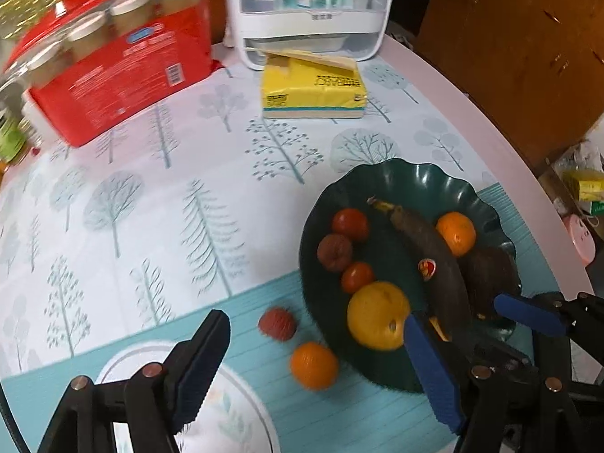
Would the green plate at column 423, row 188 sit on the right once the photo is rotated through 180 degrees?
No.
Reading the photo as a north-up map, which of the round brown fruit at column 333, row 249 or the yellow packet at column 304, row 84 would you reach first when walking in from its southern edge?
The round brown fruit.
If the green plate at column 423, row 188 were shoved to the left across the picture, would it head toward the edge or the middle?
The middle.
